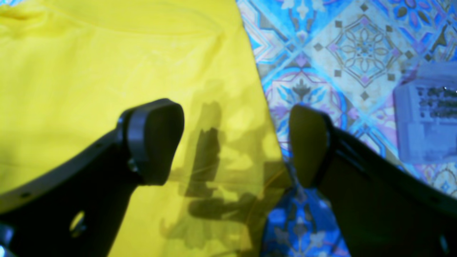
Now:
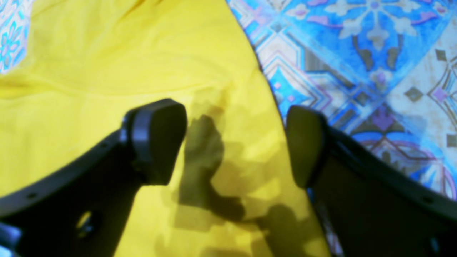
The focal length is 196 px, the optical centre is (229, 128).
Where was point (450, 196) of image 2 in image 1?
[330, 101]
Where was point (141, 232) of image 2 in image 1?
hidden
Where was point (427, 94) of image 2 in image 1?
[325, 47]
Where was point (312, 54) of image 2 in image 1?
[264, 17]
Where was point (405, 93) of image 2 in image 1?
[313, 46]
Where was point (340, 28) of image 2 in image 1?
[282, 2]
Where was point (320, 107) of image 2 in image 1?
[267, 51]
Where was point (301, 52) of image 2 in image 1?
[258, 15]
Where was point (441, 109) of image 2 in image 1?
[331, 55]
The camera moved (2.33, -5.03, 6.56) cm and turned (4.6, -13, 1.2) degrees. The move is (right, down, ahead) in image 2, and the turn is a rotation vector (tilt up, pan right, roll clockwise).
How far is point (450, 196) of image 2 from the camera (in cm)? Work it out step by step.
Same point in image 1: (330, 101)
Lens distortion: too large to triangulate
Depth by eye ~ 10.1 cm
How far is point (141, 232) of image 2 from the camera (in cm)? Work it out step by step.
Same point in image 1: hidden, so can't triangulate
Depth by eye ~ 13.1 cm
